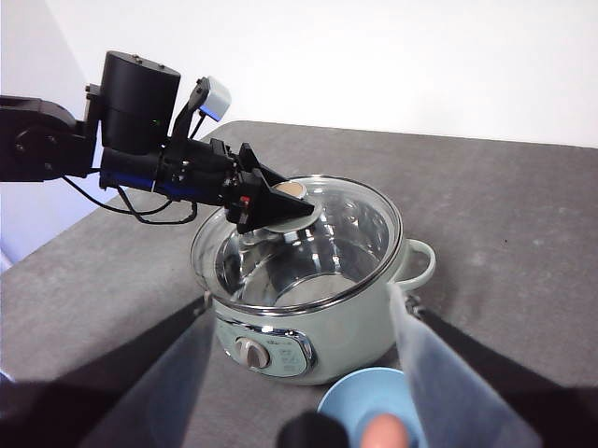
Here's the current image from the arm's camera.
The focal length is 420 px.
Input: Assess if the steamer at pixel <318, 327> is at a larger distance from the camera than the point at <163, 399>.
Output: yes
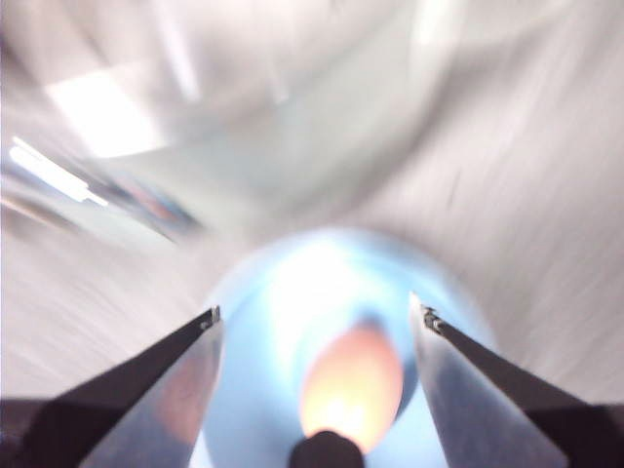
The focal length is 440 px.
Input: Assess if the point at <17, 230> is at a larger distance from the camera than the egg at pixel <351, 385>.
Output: yes
